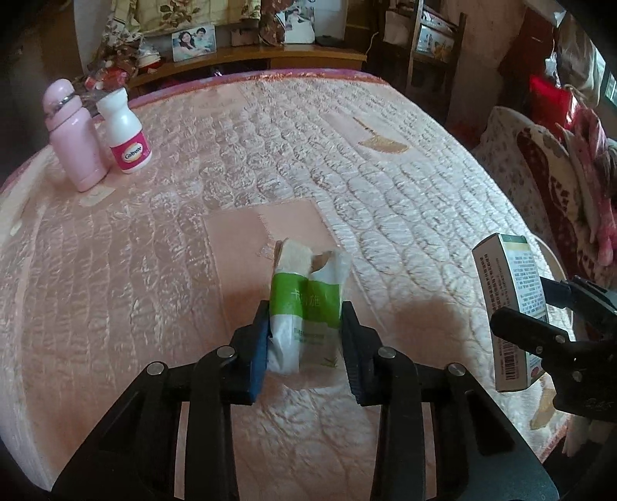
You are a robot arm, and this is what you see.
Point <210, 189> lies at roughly 215 mm from the camera.
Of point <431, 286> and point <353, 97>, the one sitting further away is point <353, 97>.
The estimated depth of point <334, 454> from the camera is 104 mm.
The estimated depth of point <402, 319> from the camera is 156 mm.
